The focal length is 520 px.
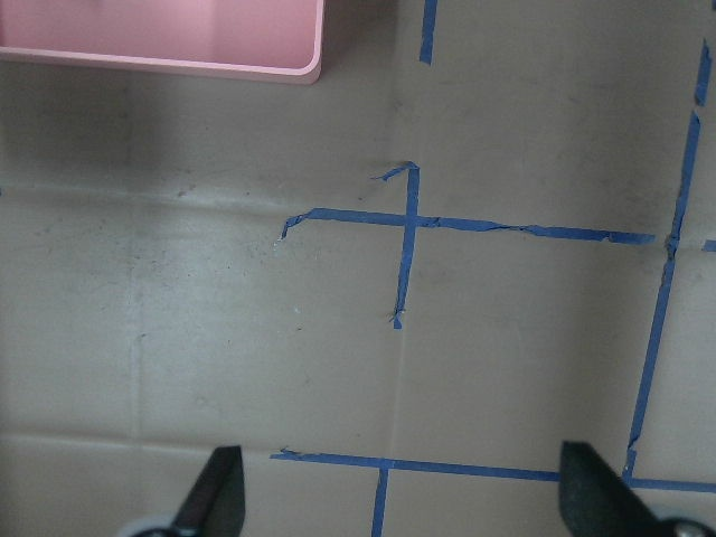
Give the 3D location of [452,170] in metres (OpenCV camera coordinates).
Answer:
(0.078, -0.084, 0.458)

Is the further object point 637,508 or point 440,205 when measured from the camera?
point 440,205

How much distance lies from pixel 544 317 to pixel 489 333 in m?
0.053

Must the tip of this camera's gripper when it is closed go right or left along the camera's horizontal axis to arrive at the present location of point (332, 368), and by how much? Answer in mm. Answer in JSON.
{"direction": "left", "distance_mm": 41}

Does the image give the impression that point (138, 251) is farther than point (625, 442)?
No

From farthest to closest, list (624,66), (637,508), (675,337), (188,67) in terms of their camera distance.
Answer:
1. (675,337)
2. (624,66)
3. (188,67)
4. (637,508)

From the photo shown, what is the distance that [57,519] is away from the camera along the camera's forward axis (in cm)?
52.8

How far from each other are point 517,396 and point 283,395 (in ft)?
0.738

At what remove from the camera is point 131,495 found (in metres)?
0.521

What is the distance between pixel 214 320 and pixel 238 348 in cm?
3.5

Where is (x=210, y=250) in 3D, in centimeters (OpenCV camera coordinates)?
(-14.1, -1.4, 47.3)

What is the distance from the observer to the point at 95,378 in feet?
1.635

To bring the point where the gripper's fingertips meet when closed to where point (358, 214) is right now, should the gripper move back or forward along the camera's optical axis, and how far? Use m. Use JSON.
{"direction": "forward", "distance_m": 0.306}

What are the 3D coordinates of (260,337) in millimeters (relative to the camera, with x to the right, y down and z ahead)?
(-99, 68, 489)

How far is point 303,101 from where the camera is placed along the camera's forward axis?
1.469ft

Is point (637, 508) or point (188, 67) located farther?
point (188, 67)

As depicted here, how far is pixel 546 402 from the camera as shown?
498 millimetres

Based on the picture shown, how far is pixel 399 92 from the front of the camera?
44.5 centimetres

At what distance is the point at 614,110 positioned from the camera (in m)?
0.447

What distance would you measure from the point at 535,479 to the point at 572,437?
0.183ft

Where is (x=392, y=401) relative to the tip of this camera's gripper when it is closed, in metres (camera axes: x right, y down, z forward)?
(0.016, 0.071, 0.339)

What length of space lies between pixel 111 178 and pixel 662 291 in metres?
0.512

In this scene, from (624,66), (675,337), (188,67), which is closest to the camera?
(188,67)

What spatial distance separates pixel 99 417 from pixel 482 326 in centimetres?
38.3

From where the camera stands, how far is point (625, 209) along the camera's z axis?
18.22 inches

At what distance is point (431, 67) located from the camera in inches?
17.38

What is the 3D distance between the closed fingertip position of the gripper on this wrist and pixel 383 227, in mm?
322
